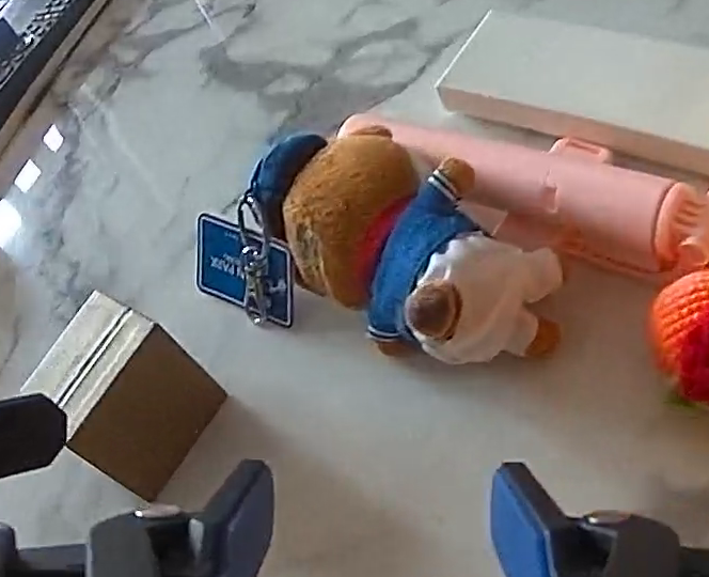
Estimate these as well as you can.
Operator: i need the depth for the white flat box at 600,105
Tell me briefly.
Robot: Roughly 31.4 centimeters.
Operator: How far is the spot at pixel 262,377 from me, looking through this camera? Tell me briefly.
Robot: 33.2 centimeters or so.
